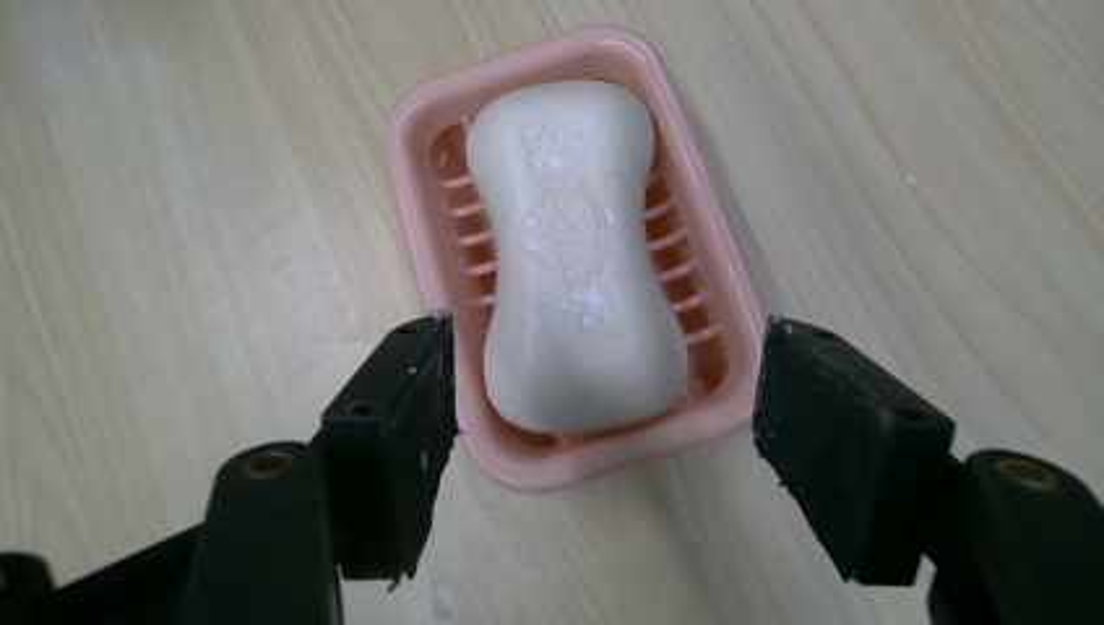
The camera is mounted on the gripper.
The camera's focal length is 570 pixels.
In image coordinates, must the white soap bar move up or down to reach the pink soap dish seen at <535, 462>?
Down
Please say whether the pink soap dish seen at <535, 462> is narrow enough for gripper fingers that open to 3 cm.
No
